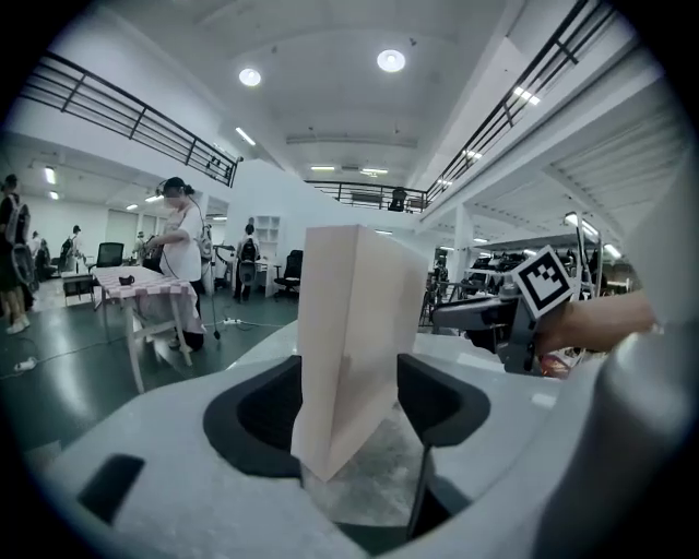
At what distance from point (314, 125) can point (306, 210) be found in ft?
13.636

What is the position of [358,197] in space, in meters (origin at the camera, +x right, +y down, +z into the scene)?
(0.326, -2.626, 5.336)

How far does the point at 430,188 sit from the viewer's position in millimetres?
4543

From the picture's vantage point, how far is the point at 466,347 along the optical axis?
1.932 feet

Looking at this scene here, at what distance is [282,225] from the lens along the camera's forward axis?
368.3cm

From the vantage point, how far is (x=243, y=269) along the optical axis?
2822mm

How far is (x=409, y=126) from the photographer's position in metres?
4.339

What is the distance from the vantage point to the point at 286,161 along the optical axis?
636.8 cm

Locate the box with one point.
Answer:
(355, 329)

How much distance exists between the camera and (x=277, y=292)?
3.745 metres

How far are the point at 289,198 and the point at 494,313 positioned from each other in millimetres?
4368

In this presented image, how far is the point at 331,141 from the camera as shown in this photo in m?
5.651

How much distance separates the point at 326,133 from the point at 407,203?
167.10 inches

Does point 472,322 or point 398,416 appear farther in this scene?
point 398,416

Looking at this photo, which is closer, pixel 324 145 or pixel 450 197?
pixel 450 197

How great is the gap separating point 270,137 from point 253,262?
558.5 cm

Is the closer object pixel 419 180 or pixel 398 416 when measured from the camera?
pixel 398 416

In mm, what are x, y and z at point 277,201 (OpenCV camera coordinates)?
(-1779, -1810, 3747)
